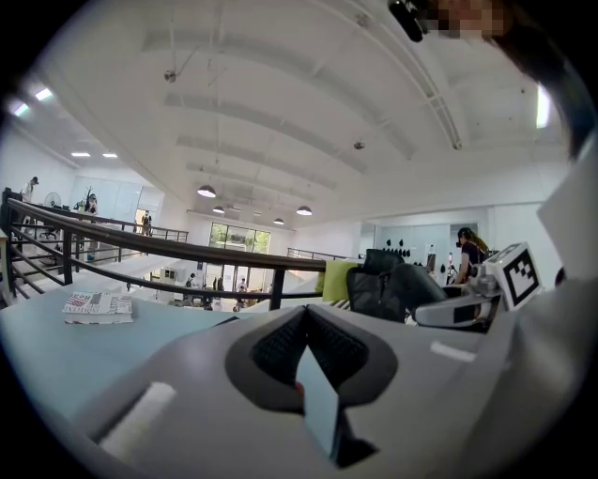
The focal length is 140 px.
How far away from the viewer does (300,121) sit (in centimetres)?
251.6

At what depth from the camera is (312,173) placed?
14.404ft

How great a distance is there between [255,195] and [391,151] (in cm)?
509.8

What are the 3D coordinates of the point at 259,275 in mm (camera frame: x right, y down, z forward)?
(-1912, 1759, 6636)

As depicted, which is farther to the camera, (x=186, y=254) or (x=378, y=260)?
(x=378, y=260)

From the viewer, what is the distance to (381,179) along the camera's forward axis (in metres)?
3.399

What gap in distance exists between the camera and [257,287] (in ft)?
21.258

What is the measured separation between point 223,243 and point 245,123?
464.2 centimetres

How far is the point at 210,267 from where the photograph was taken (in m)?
5.647

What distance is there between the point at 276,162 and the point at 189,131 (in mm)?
2650

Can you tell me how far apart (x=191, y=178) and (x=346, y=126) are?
570.0 centimetres

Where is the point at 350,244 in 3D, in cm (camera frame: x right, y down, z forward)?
(169.0, 17.2, 446.7)

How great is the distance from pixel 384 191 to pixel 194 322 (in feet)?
13.868

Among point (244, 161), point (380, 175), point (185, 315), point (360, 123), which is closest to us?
point (185, 315)

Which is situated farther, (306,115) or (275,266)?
(306,115)

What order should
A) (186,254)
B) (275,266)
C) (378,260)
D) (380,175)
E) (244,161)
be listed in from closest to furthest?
(186,254), (275,266), (378,260), (380,175), (244,161)

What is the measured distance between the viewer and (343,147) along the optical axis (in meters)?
3.089

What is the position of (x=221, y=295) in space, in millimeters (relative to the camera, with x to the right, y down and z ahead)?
(-394, 284, 640)

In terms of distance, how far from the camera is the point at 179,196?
15.347 ft

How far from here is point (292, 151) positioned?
349.5 centimetres

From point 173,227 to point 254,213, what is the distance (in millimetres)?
3416

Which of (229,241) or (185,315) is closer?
(185,315)

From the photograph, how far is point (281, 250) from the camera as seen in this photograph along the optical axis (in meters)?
6.475
